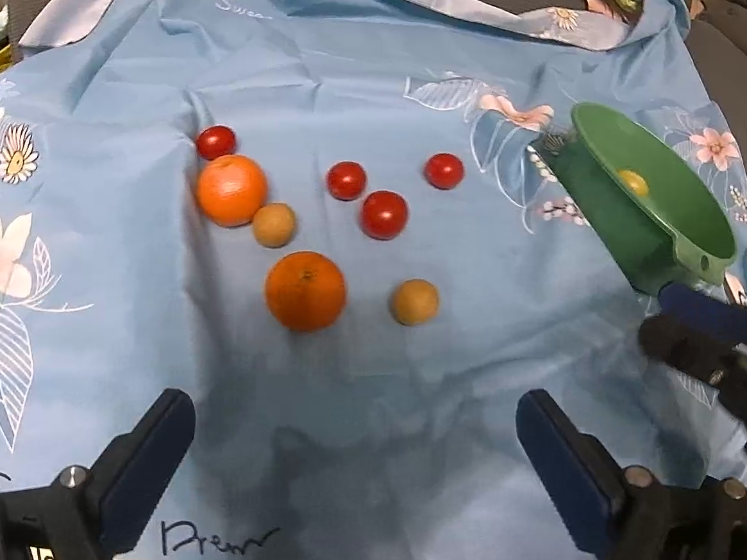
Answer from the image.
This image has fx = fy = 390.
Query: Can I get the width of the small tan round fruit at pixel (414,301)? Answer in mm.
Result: Around 27 mm across.
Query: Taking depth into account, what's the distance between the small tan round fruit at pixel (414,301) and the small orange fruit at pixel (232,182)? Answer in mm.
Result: It comes to 126 mm.
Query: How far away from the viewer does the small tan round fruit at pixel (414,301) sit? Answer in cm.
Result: Close to 21.3 cm.
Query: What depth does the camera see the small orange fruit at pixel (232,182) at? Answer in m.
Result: Approximately 0.219 m.
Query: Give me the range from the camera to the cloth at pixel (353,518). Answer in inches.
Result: The depth is 5.6 in.
